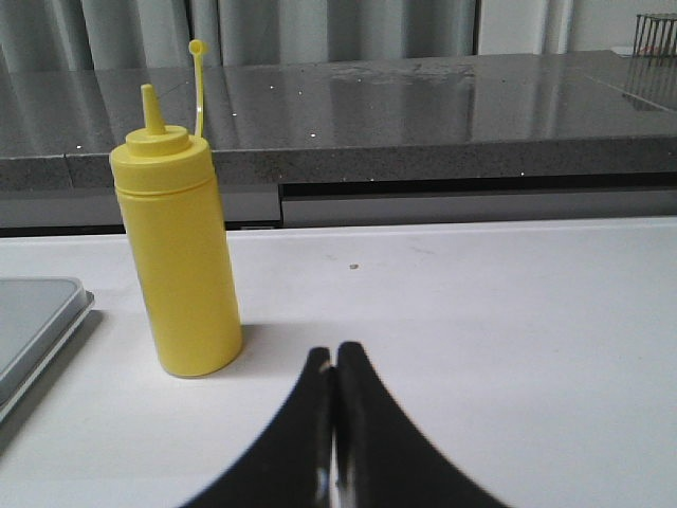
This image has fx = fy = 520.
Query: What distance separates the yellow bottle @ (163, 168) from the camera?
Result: 29.9 cm.
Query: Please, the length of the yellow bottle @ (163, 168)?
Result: 19.5 cm.
